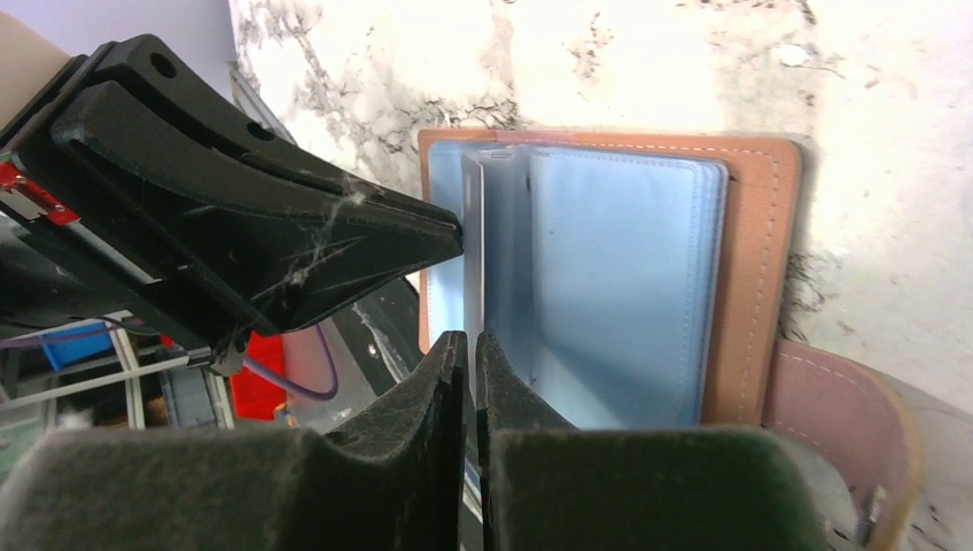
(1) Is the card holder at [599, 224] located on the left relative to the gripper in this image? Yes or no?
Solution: No.
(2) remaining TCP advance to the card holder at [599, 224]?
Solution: Around 12 mm to go.
